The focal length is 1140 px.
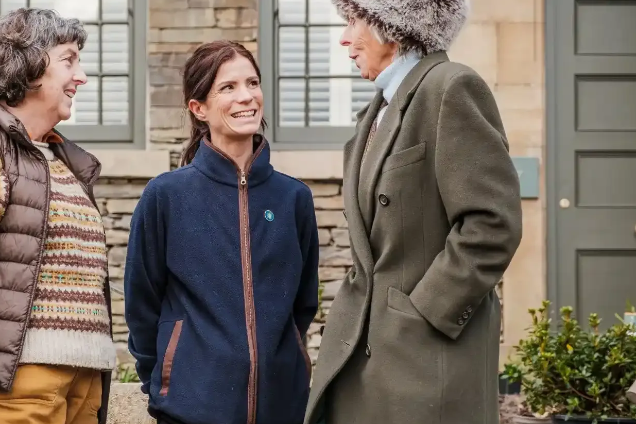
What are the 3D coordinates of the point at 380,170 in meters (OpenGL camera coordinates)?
(0.14, 0.09, -2.48)

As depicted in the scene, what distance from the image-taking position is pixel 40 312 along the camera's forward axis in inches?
100

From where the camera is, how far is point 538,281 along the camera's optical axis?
6.87m

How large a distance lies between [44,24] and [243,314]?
839 mm

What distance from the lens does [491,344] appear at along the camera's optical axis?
8.25ft

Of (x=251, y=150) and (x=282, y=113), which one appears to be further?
(x=282, y=113)

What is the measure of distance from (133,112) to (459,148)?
16.1 feet

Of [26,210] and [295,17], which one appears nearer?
[26,210]

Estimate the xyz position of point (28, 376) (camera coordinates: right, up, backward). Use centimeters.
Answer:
(-64, -37, -251)

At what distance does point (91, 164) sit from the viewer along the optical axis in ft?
9.24

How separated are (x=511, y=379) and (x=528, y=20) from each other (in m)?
2.64

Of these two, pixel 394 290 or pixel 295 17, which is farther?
pixel 295 17

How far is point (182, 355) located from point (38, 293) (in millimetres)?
361

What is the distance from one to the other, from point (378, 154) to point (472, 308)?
1.27 feet

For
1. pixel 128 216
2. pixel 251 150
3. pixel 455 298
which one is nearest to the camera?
pixel 455 298

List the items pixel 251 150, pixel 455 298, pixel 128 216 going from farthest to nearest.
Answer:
pixel 128 216
pixel 251 150
pixel 455 298

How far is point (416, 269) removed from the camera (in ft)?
8.03

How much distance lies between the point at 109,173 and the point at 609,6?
10.6 ft

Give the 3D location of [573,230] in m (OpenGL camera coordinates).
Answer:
(1.55, -0.11, -7.01)

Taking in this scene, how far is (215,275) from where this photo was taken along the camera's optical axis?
106 inches

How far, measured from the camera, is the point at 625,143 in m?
7.02

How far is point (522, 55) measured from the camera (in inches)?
271

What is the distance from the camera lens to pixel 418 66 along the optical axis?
8.24 feet
